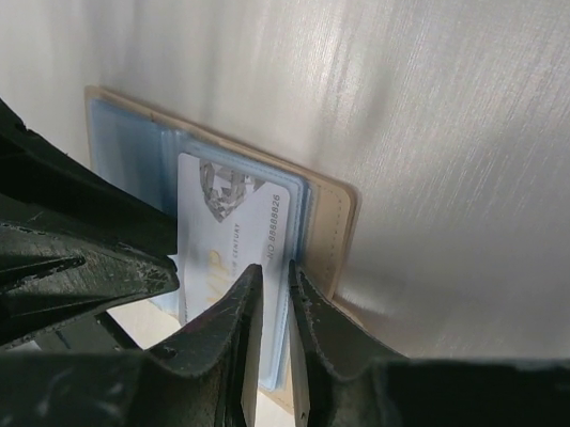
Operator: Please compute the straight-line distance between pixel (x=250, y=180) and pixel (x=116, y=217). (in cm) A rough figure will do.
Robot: 7 centimetres
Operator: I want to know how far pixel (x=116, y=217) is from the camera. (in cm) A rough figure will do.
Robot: 18 centimetres
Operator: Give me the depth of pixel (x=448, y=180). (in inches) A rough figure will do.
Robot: 4 inches
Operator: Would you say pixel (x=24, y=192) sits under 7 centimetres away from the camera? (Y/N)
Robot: N
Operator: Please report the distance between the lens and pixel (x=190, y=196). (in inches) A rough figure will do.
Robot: 7 inches
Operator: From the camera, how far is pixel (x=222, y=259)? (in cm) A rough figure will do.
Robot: 17 centimetres
